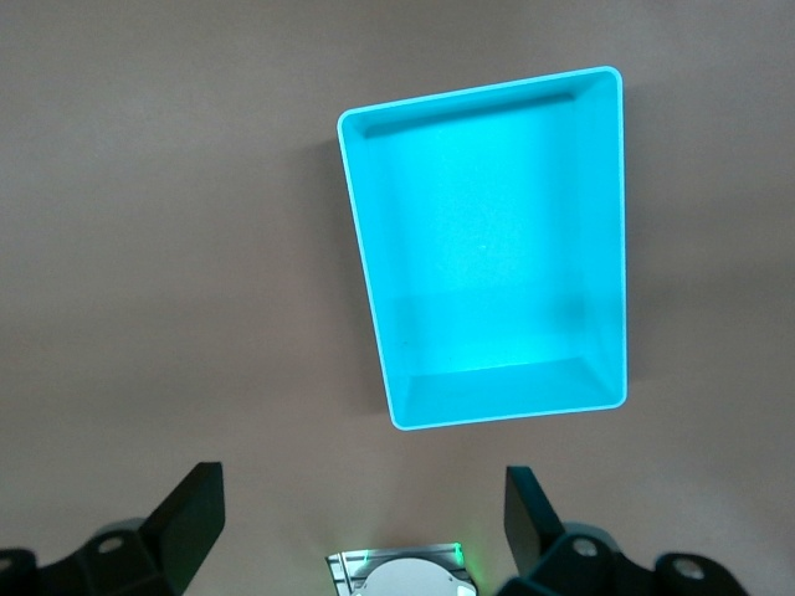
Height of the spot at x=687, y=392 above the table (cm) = 0.0
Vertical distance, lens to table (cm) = 53.4
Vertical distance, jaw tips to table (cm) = 39.8
